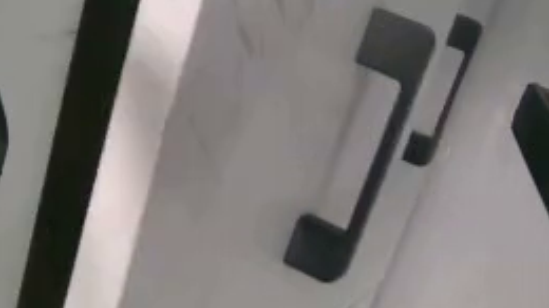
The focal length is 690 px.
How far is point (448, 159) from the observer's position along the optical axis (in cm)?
66.6

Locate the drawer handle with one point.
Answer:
[393, 152]

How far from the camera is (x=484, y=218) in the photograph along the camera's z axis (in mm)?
655

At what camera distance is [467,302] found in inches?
26.32

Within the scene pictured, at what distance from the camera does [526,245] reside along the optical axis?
2.100 ft

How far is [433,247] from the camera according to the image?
0.677m

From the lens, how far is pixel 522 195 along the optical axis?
641 mm
